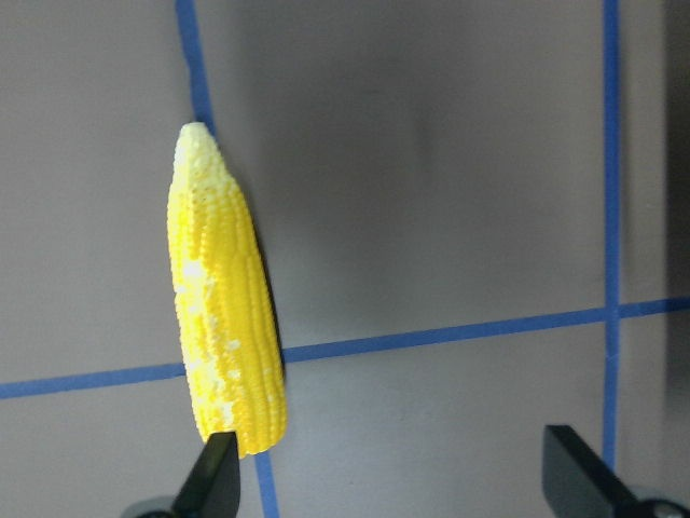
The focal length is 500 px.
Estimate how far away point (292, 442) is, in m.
0.328
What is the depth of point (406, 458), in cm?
34.0
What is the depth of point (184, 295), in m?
0.256
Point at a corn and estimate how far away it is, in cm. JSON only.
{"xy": [229, 339], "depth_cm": 25.9}
